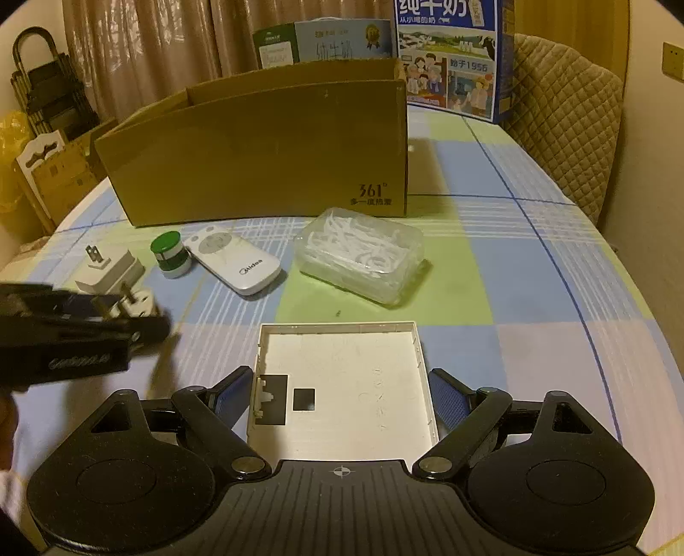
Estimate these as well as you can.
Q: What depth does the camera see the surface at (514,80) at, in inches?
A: approximately 19.5 inches
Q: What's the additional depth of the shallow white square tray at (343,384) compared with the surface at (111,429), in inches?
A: approximately 3.0 inches
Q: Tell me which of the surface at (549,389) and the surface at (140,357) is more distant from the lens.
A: the surface at (140,357)
